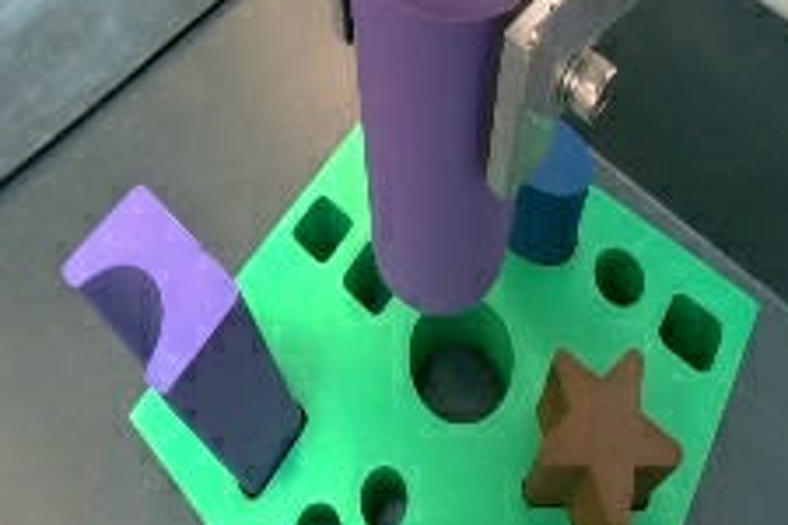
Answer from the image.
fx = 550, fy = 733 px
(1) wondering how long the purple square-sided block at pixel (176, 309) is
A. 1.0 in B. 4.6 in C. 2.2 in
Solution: B. 4.6 in
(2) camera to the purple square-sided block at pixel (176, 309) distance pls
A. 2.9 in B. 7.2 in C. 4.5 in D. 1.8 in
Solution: B. 7.2 in
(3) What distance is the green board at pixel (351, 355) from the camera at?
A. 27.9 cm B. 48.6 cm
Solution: A. 27.9 cm
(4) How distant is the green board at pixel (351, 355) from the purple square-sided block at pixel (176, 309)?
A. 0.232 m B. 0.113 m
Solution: B. 0.113 m
